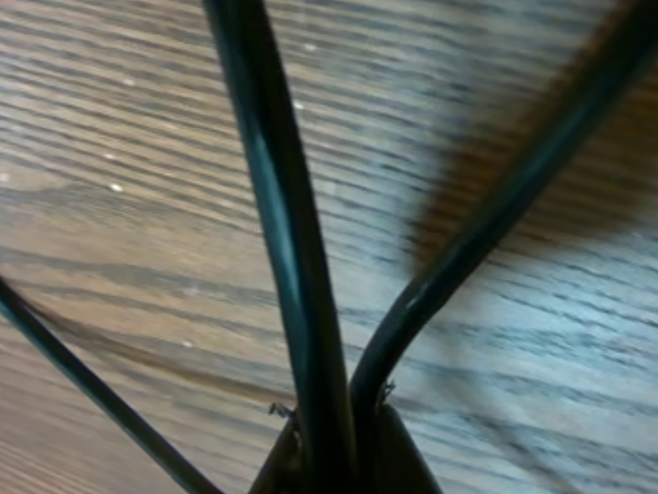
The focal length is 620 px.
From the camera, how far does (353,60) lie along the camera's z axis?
0.301 ft

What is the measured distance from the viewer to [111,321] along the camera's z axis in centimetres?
15.6

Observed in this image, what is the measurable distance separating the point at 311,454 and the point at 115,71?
0.077m

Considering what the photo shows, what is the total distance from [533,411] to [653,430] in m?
0.021

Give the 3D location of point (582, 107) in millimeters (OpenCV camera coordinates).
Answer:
(34, -19, 81)

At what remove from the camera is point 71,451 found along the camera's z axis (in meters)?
0.204

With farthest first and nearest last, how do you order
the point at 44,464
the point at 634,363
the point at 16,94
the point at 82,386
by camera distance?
the point at 44,464 > the point at 82,386 > the point at 16,94 > the point at 634,363

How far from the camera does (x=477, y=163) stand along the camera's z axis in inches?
3.66

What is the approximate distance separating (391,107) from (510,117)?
0.018 metres

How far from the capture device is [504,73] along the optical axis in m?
0.084

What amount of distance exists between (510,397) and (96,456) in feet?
0.456

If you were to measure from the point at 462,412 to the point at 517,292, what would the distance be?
0.033 meters

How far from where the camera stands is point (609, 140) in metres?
0.083

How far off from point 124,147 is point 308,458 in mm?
76

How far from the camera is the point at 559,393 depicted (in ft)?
0.364

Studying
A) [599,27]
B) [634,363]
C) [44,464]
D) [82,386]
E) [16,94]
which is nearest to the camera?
[599,27]

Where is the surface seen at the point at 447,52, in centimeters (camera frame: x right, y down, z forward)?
(1.7, -2.8, 8.5)

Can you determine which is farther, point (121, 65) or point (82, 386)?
point (82, 386)

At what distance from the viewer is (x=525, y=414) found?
117 millimetres

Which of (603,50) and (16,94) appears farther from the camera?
(16,94)

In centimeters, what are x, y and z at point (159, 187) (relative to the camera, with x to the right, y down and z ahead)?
(-3.3, -1.2, 12.4)

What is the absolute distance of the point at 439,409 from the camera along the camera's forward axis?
0.126 metres

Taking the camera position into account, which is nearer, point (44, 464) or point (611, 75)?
point (611, 75)
